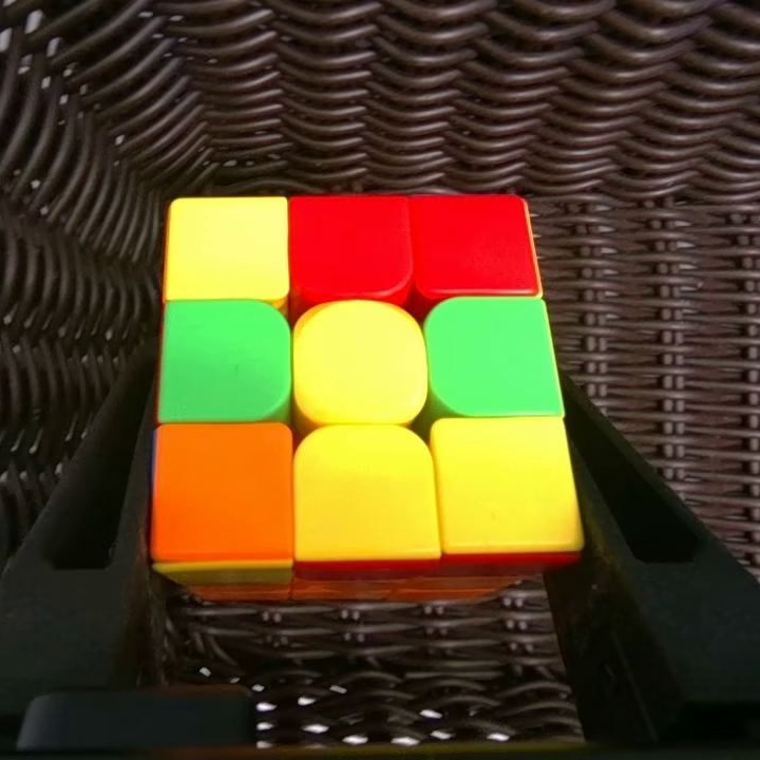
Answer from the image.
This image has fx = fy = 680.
Operator: How wide does the cube at <225, 383> measure (m)?
Robot: 0.019
Operator: Can you tell how far the cube at <225, 383> is from the camera (m)?
Robot: 0.098
